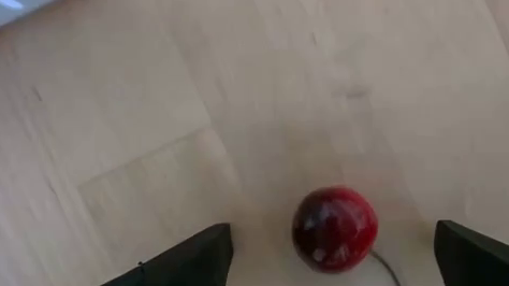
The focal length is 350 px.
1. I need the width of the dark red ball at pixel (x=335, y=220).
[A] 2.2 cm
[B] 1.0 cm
A
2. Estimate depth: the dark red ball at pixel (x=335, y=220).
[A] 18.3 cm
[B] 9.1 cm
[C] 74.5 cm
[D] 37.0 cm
B
